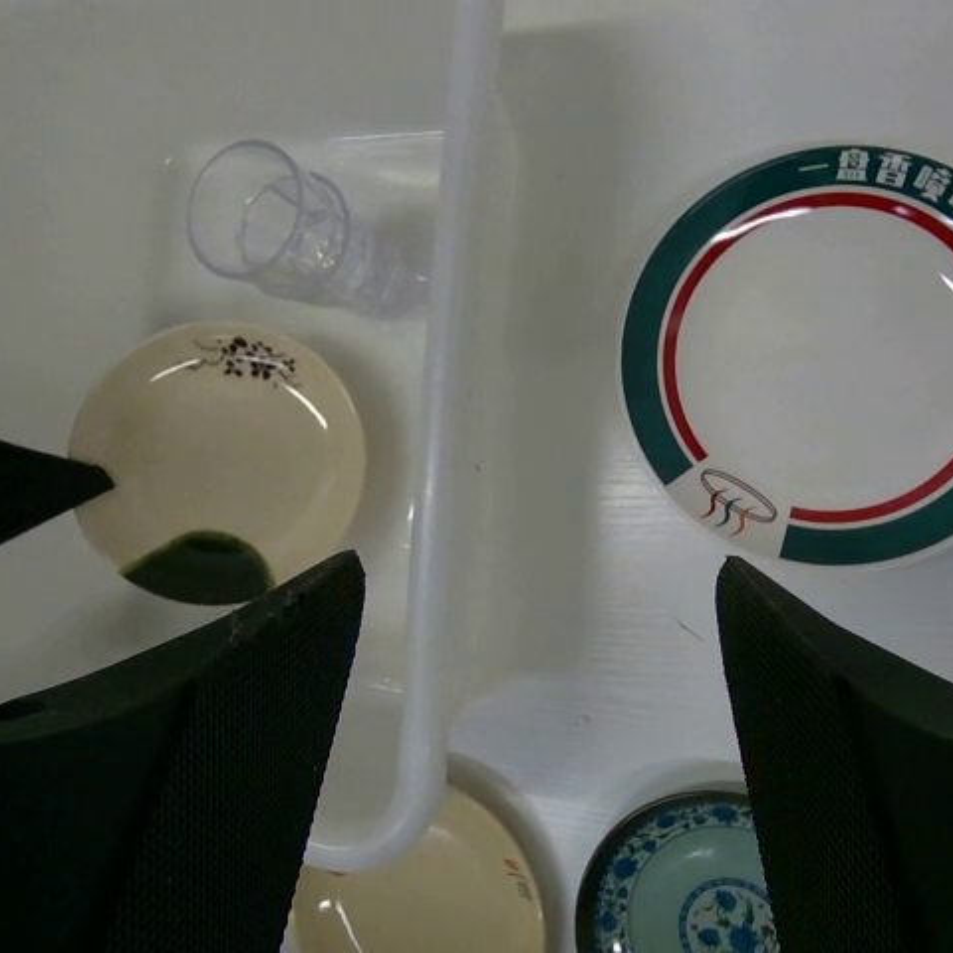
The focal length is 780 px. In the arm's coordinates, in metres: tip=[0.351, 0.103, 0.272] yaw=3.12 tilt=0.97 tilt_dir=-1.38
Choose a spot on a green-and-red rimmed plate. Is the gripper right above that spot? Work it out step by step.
Green-and-red rimmed plate: pixel (846, 358)
Going straight down, the gripper lands at: (710, 540)
Gap right in the picture ≈ 0.066 m
Gap up in the picture ≈ 0.087 m
Picture right, in the arm's axes = (cos(yaw), sin(yaw)) = (cos(3.12), sin(3.12)) = (-1.000, 0.022)
Picture up, in the arm's axes = (-sin(yaw), cos(yaw)) = (-0.022, -1.000)
Move = gap right × picture right + gap up × picture up = 0.066 × (-1.000, 0.022) + 0.087 × (-0.022, -1.000) = (-0.068, -0.086) m
Goal = tip + move = (0.351, 0.103) + (-0.068, -0.086) = (0.283, 0.017) m
Length of the move = √((-0.068)² + (-0.086)²) = 0.110 m
Lined up (within 0.02 m)? 0.110 ≥ 0.02, so no
